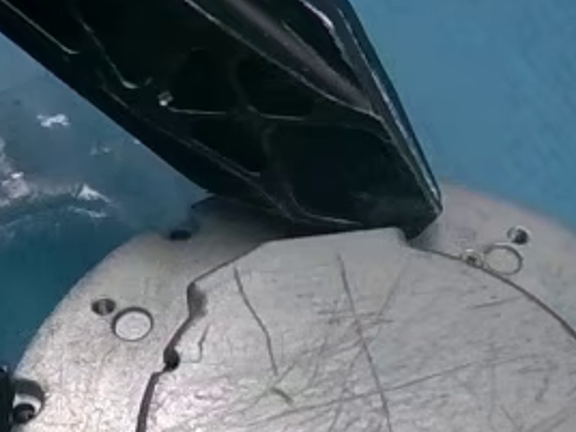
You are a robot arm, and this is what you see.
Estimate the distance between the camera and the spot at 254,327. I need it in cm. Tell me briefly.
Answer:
About 9.7 centimetres.
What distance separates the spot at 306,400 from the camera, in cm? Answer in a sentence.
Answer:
It's roughly 9.2 centimetres from the lens.
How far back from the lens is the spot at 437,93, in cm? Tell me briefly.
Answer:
Roughly 19.5 centimetres.
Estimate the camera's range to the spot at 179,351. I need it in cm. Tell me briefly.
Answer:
Around 9.6 centimetres.
